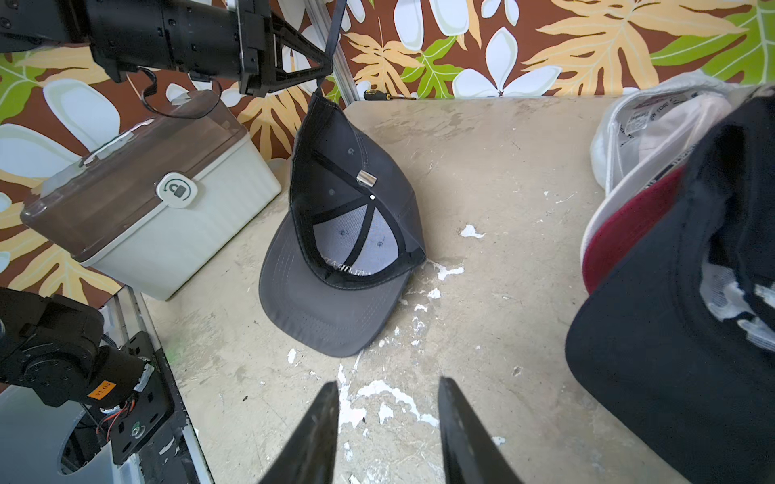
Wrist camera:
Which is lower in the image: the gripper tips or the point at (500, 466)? In the image, the point at (500, 466) appears lower than the gripper tips.
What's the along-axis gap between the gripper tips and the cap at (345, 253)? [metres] The forward distance from the fingertips along the tool axis to the cap at (345, 253) is 0.256 m.
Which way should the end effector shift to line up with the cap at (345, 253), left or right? For alignment with the cap at (345, 253), the direction of travel is left.
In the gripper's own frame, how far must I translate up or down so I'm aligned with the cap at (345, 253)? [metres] The TCP, moving up or down in the gripper's frame to center on the cap at (345, 253), needs to go 0.088 m down.
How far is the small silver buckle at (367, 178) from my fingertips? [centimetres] Measured at the fingertips, my distance to the small silver buckle at (367, 178) is 26.9 cm.
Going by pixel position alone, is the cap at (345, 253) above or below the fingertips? In the 2D image, the cap at (345, 253) is above the fingertips.
